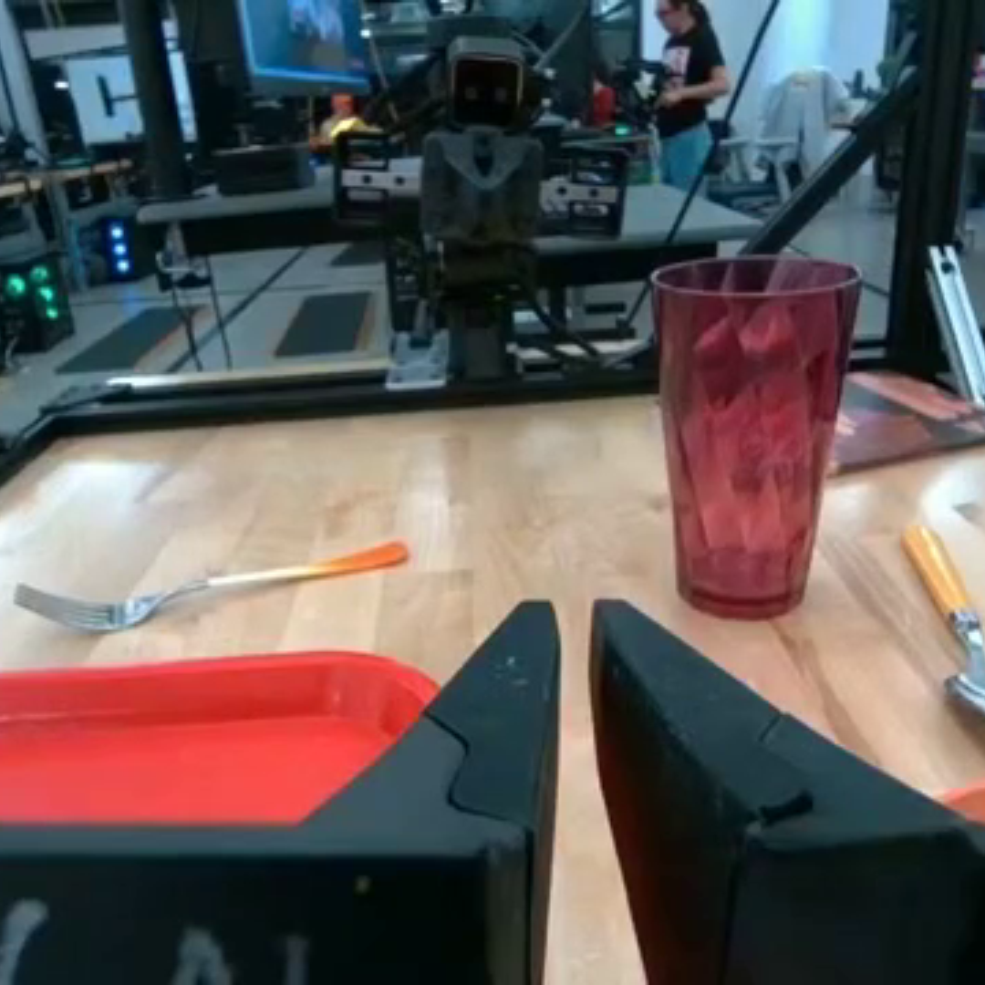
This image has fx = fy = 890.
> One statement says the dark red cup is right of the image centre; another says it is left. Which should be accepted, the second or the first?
The first.
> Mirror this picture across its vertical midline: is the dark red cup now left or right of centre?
Left.
